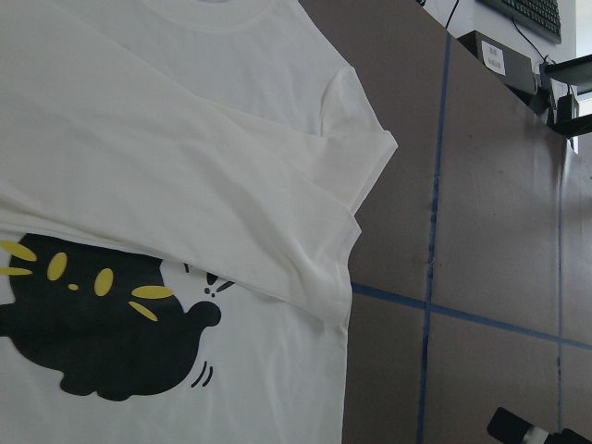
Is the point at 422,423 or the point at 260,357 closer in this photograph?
the point at 260,357

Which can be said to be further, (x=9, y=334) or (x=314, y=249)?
(x=314, y=249)

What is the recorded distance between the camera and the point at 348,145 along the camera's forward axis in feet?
1.488

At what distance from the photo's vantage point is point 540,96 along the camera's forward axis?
3.146 ft

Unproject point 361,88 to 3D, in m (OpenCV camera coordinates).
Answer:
(0.074, -0.155, 0.490)

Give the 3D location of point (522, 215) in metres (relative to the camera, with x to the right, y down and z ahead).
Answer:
(0.380, -0.014, 0.725)

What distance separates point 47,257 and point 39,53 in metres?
0.137

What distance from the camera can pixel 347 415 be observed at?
0.429 metres

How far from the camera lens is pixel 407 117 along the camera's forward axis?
21.46 inches

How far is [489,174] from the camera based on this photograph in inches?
26.33

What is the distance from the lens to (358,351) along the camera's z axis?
449 millimetres

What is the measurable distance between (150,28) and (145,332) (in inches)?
9.24

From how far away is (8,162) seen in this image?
26.8cm

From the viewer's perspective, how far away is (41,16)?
0.947ft

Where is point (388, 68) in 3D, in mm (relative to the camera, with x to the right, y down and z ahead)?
(114, -192, 531)

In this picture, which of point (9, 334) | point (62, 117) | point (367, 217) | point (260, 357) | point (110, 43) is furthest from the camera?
point (367, 217)

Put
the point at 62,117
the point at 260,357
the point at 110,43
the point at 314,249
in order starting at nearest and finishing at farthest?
the point at 62,117, the point at 110,43, the point at 260,357, the point at 314,249

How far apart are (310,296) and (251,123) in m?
0.168

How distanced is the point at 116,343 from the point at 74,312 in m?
0.036

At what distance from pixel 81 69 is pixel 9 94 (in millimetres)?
51

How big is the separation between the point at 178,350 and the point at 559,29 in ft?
4.323

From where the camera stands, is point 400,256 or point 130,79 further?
point 400,256

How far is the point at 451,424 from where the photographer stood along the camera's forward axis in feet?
1.769
